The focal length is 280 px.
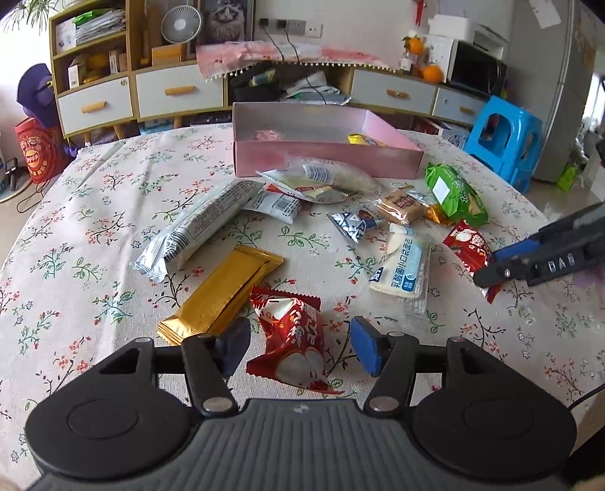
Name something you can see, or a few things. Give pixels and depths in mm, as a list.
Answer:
- floral-cloth table [95, 234]: 228 mm
- pink box [271, 155]: 305 mm
- red candy packet [291, 339]: 138 mm

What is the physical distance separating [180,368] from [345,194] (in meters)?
0.254

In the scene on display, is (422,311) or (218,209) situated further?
(218,209)

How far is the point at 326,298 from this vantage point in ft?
0.659

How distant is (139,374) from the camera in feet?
0.221

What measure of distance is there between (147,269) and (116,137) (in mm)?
1181

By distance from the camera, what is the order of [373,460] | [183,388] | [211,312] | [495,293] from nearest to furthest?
[373,460] < [183,388] < [211,312] < [495,293]

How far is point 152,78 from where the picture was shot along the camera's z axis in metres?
0.826

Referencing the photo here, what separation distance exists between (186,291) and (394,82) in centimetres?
131.7

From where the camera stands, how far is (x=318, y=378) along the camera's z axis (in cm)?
13.4

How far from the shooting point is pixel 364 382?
0.509 feet

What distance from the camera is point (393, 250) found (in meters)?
0.224

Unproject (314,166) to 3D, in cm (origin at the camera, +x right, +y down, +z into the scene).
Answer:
(1.5, -9.6, 28.8)

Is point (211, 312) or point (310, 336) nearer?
point (310, 336)

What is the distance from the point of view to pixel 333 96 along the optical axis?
1059 mm

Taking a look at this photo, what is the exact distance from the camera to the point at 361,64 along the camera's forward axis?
98.6cm

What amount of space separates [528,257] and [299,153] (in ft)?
0.838

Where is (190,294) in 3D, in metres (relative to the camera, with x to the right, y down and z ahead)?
(-0.080, 0.028, 0.194)
